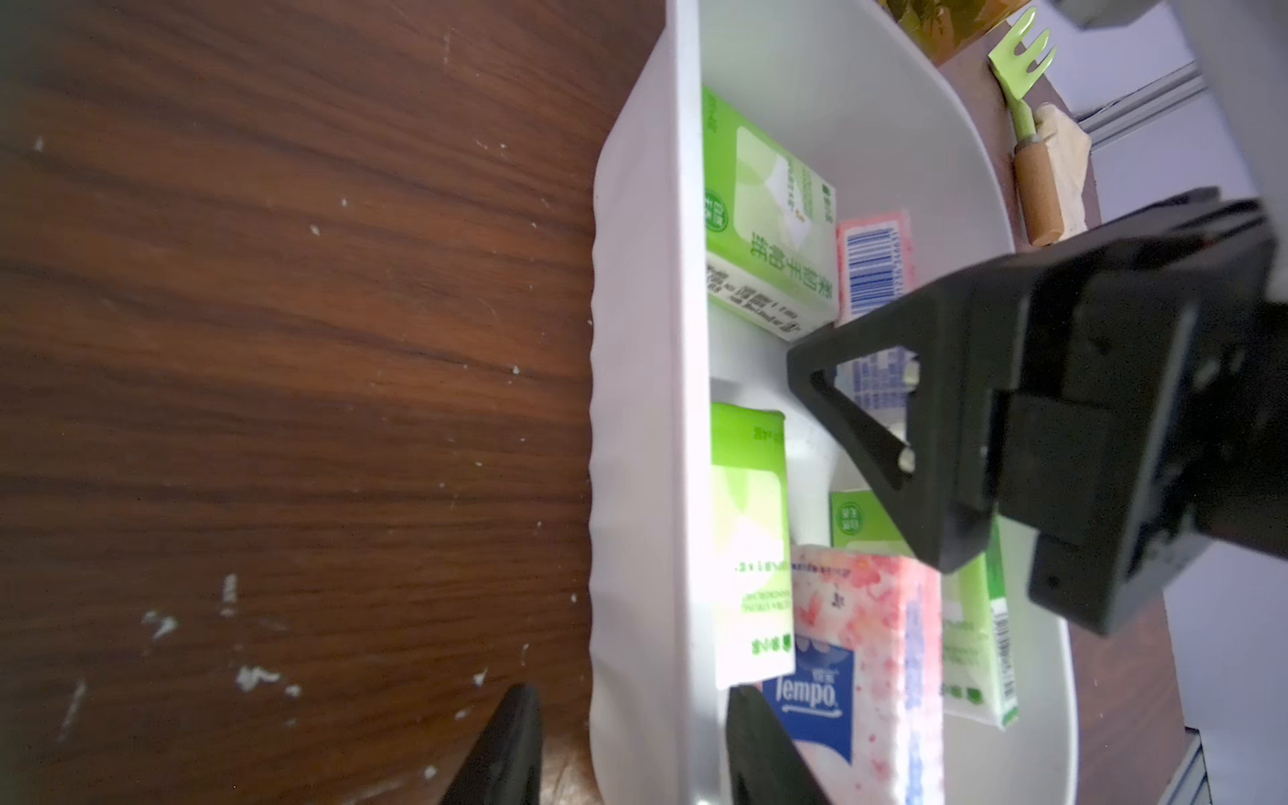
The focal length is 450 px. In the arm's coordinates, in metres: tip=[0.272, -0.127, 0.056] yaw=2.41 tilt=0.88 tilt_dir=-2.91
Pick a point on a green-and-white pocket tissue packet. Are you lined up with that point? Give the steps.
Green-and-white pocket tissue packet: at (748, 451)
Going straight down, the gripper lands at: (604, 674)
Error right in the picture ~ 0.039 m
Error up in the picture ~ 0.052 m
Picture right, in the arm's axes = (cos(yaw), sin(yaw)) = (cos(2.41), sin(2.41)) = (-0.744, 0.668)
Picture up, in the arm's axes = (-sin(yaw), cos(yaw)) = (-0.668, -0.744)
Move = error right * picture right + error up * picture up = 0.039 * (-0.744, 0.668) + 0.052 * (-0.668, -0.744) = (-0.064, -0.013) m
Goal = tip + move = (0.272, -0.127) + (-0.064, -0.013) = (0.208, -0.140) m
Length of the move = sqrt((-0.064)**2 + (-0.013)**2) = 0.065 m
Lined up (within 0.02 m)? 0.065 >= 0.02, so no
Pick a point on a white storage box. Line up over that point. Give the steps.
White storage box: at (816, 65)
Going straight down, the gripper lands at: (604, 674)
Error right in the picture ~ 0.059 m
Error up in the picture ~ 0.175 m
Picture right, in the arm's axes = (cos(yaw), sin(yaw)) = (cos(2.41), sin(2.41)) = (-0.744, 0.668)
Picture up, in the arm's axes = (-sin(yaw), cos(yaw)) = (-0.668, -0.744)
Move = error right * picture right + error up * picture up = 0.059 * (-0.744, 0.668) + 0.175 * (-0.668, -0.744) = (-0.161, -0.091) m
Goal = tip + move = (0.272, -0.127) + (-0.161, -0.091) = (0.111, -0.218) m
Length of the move = sqrt((-0.161)**2 + (-0.091)**2) = 0.185 m
Lined up before the move (within 0.02 m)? 0.185 >= 0.02, so no
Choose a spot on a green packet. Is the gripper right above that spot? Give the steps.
Green packet: at (977, 616)
Going straight down, the gripper lands at: (604, 674)
Error right in the picture ~ 0.117 m
Error up in the picture ~ 0.007 m
Picture right, in the arm's axes = (cos(yaw), sin(yaw)) = (cos(2.41), sin(2.41)) = (-0.744, 0.668)
Picture up, in the arm's axes = (-sin(yaw), cos(yaw)) = (-0.668, -0.744)
Move = error right * picture right + error up * picture up = 0.117 * (-0.744, 0.668) + 0.007 * (-0.668, -0.744) = (-0.092, 0.073) m
Goal = tip + move = (0.272, -0.127) + (-0.092, 0.073) = (0.180, -0.054) m
Length of the move = sqrt((-0.092)**2 + 0.073**2) = 0.117 m
Lined up (within 0.02 m)? 0.117 >= 0.02, so no
